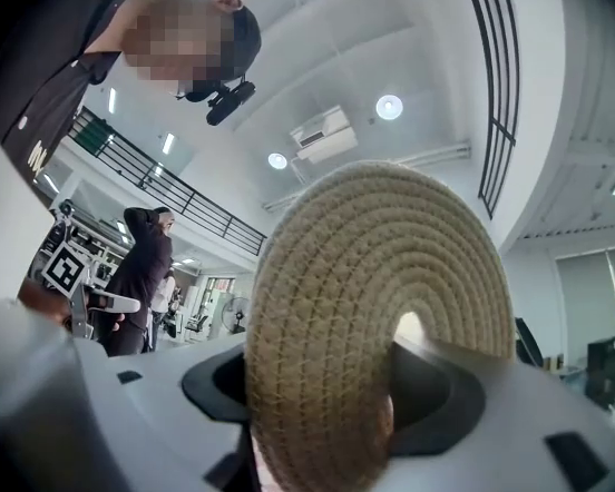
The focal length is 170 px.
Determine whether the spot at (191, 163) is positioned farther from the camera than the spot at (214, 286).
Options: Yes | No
No
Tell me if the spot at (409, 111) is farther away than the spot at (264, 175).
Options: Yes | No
No
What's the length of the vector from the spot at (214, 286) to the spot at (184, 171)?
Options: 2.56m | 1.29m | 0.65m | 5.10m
5.10m
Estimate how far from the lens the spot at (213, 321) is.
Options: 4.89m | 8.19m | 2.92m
4.89m
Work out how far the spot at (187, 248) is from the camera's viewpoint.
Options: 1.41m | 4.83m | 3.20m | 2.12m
4.83m
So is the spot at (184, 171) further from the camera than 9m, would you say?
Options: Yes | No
No
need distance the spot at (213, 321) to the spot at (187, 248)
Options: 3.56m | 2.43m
2.43m
